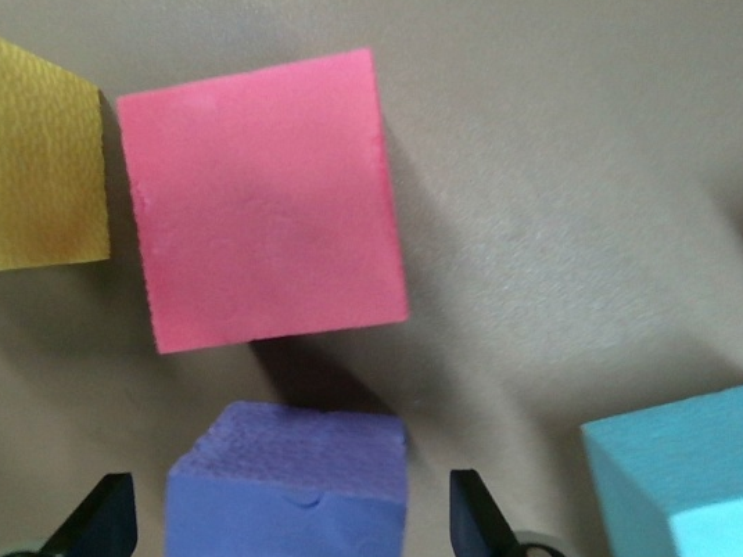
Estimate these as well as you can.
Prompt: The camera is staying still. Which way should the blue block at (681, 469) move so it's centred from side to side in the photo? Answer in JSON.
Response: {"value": "left"}

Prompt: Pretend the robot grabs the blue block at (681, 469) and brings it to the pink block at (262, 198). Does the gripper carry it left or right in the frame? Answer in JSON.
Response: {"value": "left"}

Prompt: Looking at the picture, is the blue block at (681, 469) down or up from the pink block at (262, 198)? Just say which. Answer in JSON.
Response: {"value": "down"}

